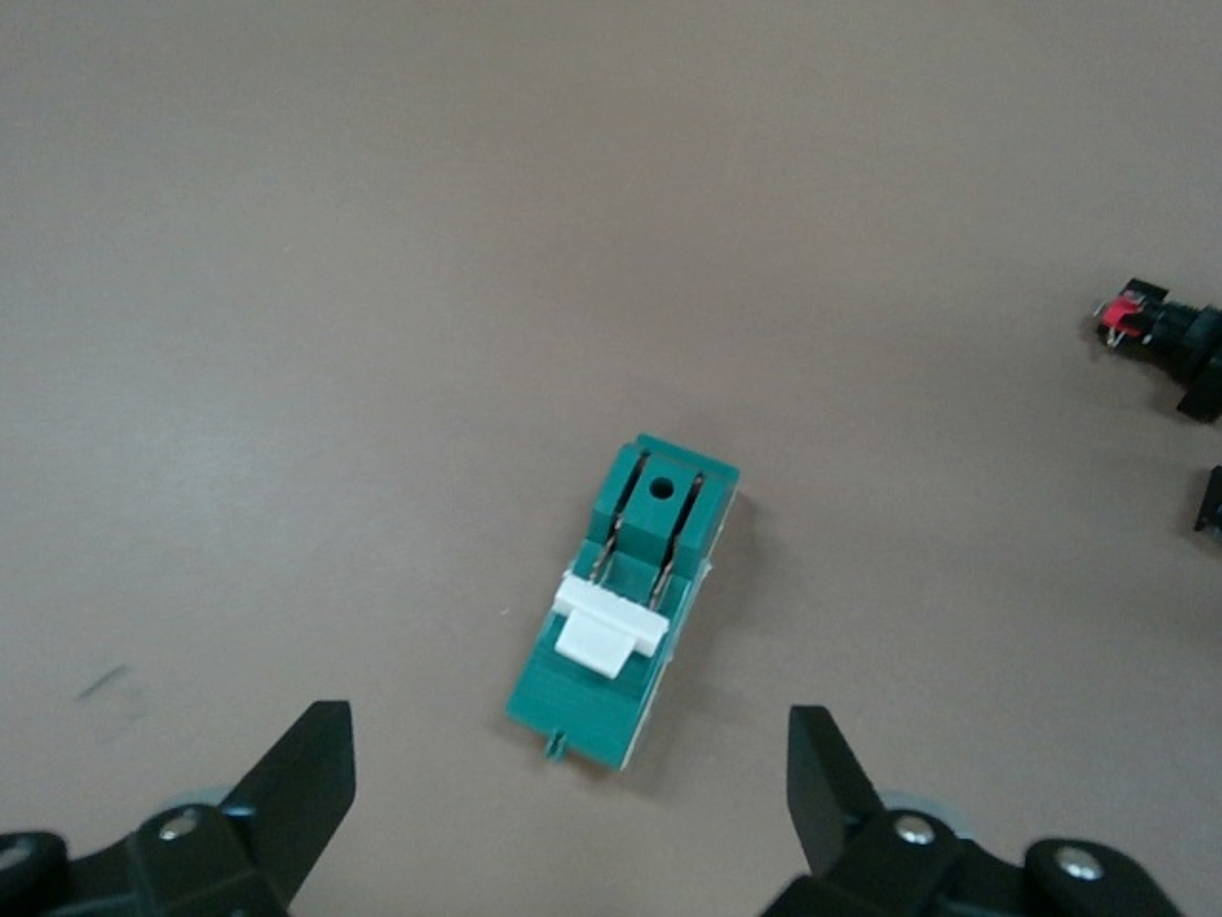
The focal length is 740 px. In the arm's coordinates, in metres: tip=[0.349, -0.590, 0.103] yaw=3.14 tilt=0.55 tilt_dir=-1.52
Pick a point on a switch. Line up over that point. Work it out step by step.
Switch: pixel (631, 612)
Where the gripper would land: (603, 780)
Offset right in the picture ≈ 0.012 m
Offset up in the picture ≈ 0.049 m
Picture right, in the arm's axes = (cos(yaw), sin(yaw)) = (cos(3.14), sin(3.14)) = (-1.000, 0.002)
Picture up, in the arm's axes = (-sin(yaw), cos(yaw)) = (-0.002, -1.000)
Move = offset right × picture right + offset up × picture up = 0.012 × (-1.000, 0.002) + 0.049 × (-0.002, -1.000) = (-0.012, -0.049) m
New position = tip + move = (0.349, -0.590) + (-0.012, -0.049) = (0.337, -0.639) m
Distance to move = √((-0.012)² + (-0.049)²) = 0.050 m
Lined up before moving (within 0.02 m)? 0.050 ≥ 0.02, so no
